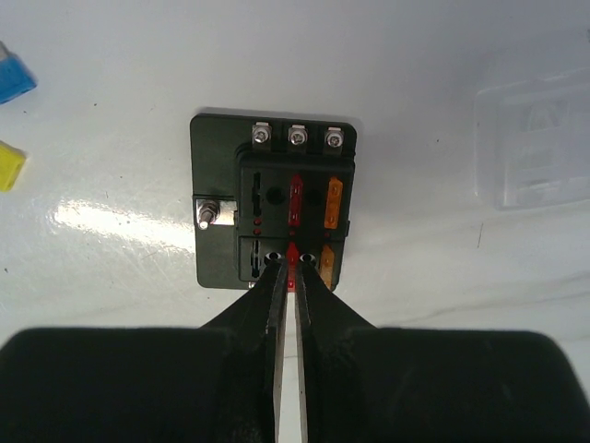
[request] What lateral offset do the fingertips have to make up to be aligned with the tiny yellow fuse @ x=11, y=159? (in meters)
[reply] 0.119 meters left
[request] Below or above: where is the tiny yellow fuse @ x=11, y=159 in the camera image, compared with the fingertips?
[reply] above
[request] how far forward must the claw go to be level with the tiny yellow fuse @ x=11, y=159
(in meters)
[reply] 0.040 meters
